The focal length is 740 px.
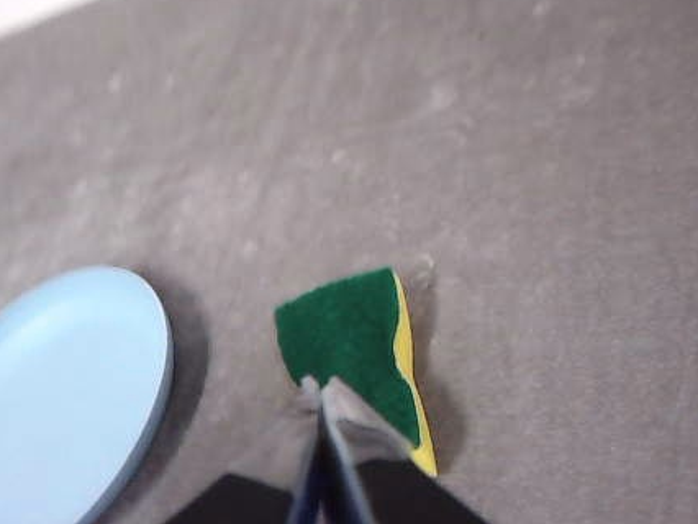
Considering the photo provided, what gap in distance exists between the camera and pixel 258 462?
0.10m

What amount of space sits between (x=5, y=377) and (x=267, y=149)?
0.24 m

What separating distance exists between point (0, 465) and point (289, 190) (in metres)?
0.25

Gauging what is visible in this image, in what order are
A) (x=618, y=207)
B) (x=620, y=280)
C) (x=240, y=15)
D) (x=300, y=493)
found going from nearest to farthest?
(x=300, y=493)
(x=620, y=280)
(x=618, y=207)
(x=240, y=15)

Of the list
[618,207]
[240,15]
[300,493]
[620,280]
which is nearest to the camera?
[300,493]

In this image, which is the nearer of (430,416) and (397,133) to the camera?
(430,416)

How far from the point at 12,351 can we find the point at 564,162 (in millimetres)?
378

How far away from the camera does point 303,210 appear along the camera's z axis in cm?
47.3

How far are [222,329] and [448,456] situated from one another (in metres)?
0.17

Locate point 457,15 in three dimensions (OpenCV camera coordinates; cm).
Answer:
(7.6, -17.2, 52.0)

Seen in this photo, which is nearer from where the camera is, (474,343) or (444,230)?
(474,343)

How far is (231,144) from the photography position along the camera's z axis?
55.5cm

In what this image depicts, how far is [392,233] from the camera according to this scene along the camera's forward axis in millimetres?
427

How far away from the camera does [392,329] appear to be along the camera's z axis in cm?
35.3

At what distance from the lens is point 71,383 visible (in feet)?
1.53

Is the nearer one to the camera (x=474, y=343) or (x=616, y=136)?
(x=474, y=343)

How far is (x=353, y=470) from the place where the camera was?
97mm

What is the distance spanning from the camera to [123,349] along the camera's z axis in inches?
18.23

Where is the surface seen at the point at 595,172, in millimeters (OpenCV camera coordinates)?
(127, -46, 386)

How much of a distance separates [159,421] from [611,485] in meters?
0.24

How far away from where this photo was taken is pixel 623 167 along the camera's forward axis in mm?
380

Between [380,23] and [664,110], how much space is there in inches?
9.48

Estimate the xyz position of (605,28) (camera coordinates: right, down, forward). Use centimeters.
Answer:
(15.1, -13.8, 44.4)
